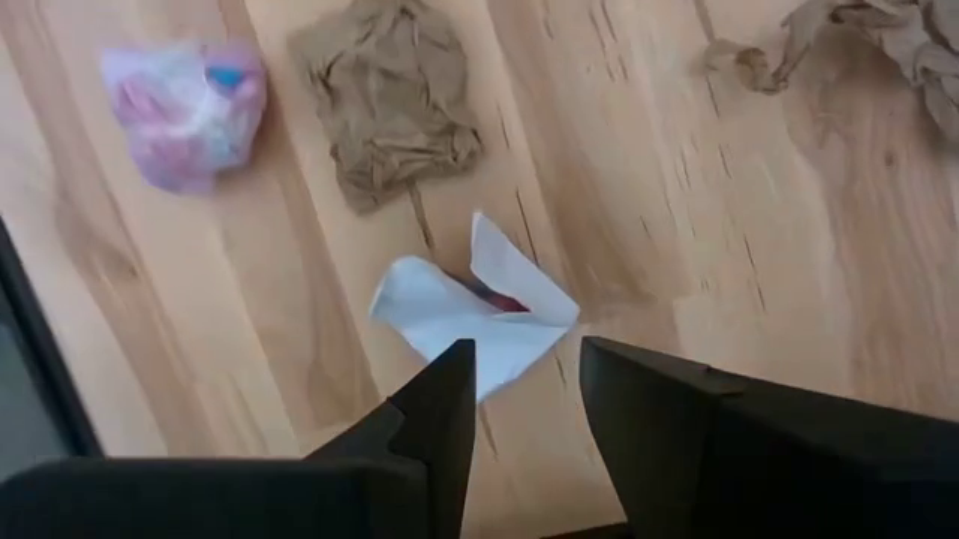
Input: Up or down in the image: which way must the white paper scrap move to reach the brown paper wad?
Output: up
Input: Given a maximum jaw aperture of 8 cm, is the pink wrapper too wide to be grasped between the jaws?
Output: no
Input: Down or up in the picture: which way must the white paper scrap go to end up at the pink wrapper?
Output: up
Input: The white paper scrap is where the pink wrapper has to end up. Which way does it move, left or right?
Output: right
Input: Is the brown paper wad positioned on the right or on the left of the pink wrapper, as seen in the image?
Output: right
